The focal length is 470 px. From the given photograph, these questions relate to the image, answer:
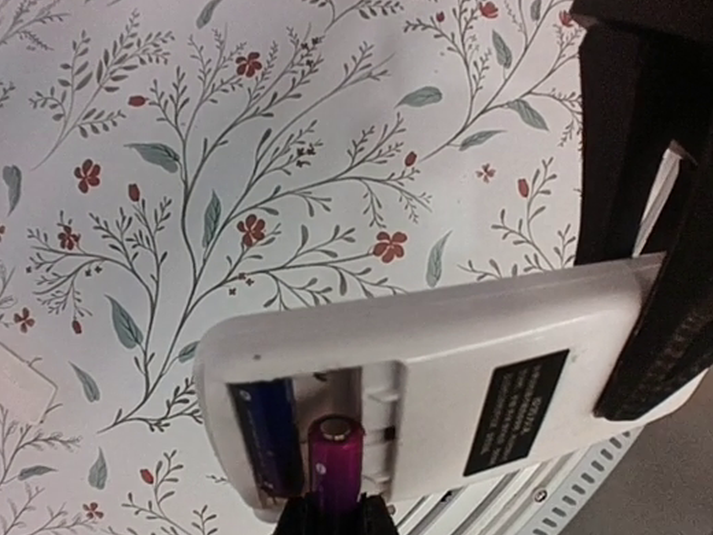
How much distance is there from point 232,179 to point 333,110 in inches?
2.52

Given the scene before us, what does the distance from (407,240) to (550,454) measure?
0.162 meters

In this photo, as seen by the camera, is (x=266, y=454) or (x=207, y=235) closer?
(x=266, y=454)

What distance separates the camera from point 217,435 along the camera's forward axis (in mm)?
78

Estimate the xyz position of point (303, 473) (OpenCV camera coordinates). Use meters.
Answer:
(-0.011, 0.043, 0.091)

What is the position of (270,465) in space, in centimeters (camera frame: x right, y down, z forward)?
(-1.6, 3.9, 8.4)

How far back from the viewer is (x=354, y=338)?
71mm

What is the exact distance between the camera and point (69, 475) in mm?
238

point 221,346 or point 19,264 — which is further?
point 19,264

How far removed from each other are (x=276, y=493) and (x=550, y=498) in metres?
0.286

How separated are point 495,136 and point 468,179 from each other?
3.1 cm

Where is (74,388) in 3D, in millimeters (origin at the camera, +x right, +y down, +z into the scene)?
(-164, 71, 232)

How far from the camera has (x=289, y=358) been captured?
6.9cm

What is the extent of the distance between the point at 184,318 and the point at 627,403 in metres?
0.214

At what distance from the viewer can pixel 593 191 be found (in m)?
0.091

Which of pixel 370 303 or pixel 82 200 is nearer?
pixel 370 303

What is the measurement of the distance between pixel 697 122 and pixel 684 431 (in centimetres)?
35.0

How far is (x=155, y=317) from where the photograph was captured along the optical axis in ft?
0.771

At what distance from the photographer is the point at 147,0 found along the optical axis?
0.210 metres

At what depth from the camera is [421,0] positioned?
0.771ft

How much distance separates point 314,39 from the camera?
0.229 m
